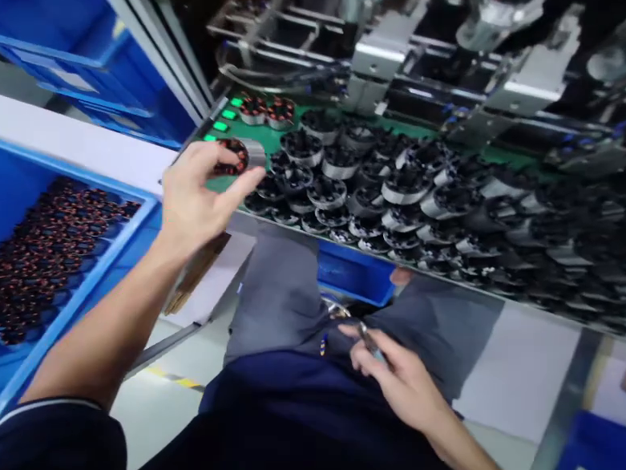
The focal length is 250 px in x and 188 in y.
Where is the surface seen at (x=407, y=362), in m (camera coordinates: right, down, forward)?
(0.112, 0.206, 0.312)

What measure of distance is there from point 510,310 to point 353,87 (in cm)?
86.9

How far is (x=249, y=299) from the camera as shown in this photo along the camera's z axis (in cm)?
44.0

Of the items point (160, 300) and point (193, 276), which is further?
point (193, 276)

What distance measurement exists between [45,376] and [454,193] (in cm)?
50.7

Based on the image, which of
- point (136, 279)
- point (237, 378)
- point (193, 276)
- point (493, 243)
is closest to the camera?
point (136, 279)

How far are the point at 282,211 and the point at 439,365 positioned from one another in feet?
1.419

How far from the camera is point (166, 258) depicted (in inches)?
10.02

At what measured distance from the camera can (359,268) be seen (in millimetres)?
1188

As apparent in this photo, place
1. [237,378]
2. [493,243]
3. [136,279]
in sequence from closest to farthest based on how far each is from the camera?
[136,279]
[493,243]
[237,378]

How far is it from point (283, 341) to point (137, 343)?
23.4cm

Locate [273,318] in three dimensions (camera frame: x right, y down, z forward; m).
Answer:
(-0.070, 0.192, 0.421)

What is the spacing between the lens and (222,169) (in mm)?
268

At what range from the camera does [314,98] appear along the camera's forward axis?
1.597ft

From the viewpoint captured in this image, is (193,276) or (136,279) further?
(193,276)

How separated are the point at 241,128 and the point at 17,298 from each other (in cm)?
63.4

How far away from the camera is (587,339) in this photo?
1.869 feet

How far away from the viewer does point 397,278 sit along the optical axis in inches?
39.66

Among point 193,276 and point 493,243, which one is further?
point 193,276

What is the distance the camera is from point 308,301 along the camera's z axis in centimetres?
47.9

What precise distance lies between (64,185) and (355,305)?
112.0cm

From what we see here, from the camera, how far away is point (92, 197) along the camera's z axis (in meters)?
0.481

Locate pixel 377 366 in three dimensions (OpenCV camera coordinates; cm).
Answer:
(7.4, 20.7, 30.1)
